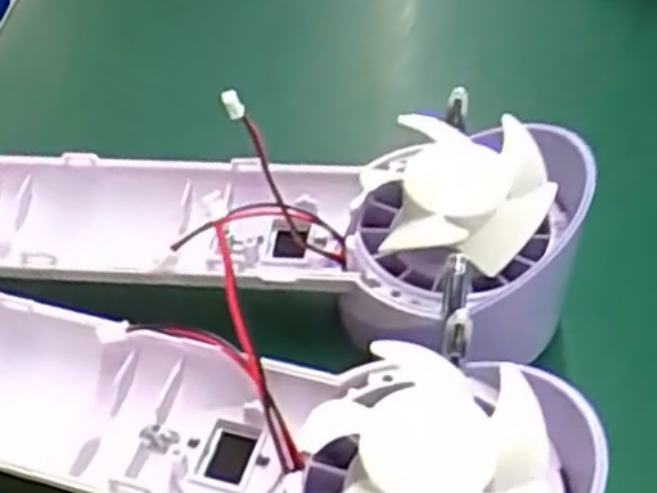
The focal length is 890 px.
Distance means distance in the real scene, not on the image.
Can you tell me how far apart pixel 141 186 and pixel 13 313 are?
2.20 inches

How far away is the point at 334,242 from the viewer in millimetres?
247

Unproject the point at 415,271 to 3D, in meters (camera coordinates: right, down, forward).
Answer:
(0.023, 0.007, 0.231)

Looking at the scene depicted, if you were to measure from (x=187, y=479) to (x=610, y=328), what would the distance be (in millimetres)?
500

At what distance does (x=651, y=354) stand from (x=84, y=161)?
49.7 centimetres

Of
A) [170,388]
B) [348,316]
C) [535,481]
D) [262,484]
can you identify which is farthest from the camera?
[348,316]

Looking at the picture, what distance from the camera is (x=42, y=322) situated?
219mm

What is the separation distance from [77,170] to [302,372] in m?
0.099

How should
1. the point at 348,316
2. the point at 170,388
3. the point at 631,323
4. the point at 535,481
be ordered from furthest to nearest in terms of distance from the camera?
1. the point at 631,323
2. the point at 348,316
3. the point at 170,388
4. the point at 535,481

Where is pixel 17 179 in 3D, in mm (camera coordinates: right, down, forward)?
(-91, -20, 260)

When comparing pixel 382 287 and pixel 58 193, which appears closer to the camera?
pixel 382 287

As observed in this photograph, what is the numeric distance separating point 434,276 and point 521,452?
0.232 feet

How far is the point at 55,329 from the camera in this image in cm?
21.8

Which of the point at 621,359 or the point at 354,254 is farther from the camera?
the point at 621,359

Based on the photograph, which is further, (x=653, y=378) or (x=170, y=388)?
(x=653, y=378)

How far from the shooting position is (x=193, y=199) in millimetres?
254

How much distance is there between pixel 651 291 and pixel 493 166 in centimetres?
42.3

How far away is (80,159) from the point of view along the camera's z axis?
10.03 inches

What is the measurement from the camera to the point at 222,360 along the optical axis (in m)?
0.207

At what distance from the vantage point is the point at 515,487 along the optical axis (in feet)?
0.546

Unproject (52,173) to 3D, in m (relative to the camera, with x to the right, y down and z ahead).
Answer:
(-0.081, -0.021, 0.260)

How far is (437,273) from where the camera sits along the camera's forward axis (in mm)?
229

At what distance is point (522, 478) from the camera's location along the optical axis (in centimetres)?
16.6
